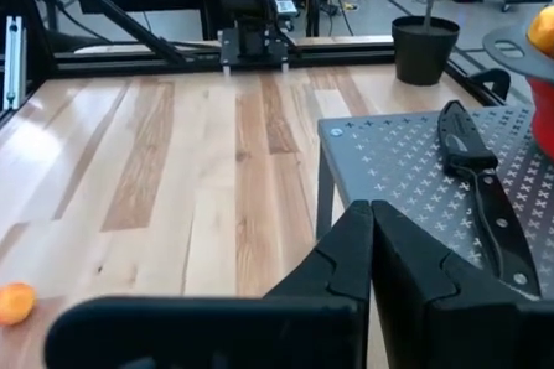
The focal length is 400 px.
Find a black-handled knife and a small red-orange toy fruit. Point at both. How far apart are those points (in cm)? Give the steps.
Black-handled knife: at (469, 157), depth ≈ 26.4 cm
Small red-orange toy fruit: at (11, 302), depth ≈ 30.4 cm
Offset in the image plane ≈ 35.2 cm
Depth offset = 30.4 − 26.4 = 4.0 cm
Straight-line distance = √(offset in the image plane² + depth offset²) = √(35.2² + 4.0²) = 35.4 cm
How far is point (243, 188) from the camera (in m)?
0.465
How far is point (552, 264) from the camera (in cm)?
20.4
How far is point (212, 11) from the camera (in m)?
1.104
